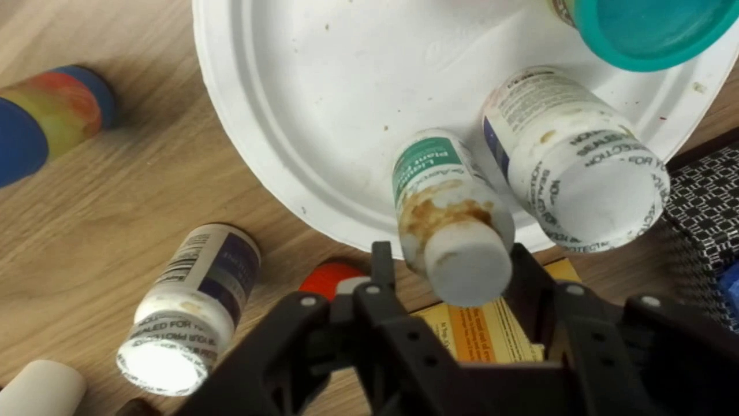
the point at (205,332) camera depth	19.1 cm.
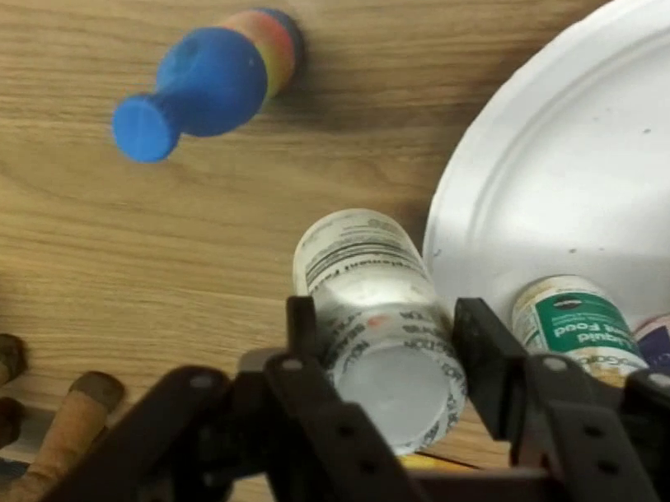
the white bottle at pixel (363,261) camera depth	18.0 cm.
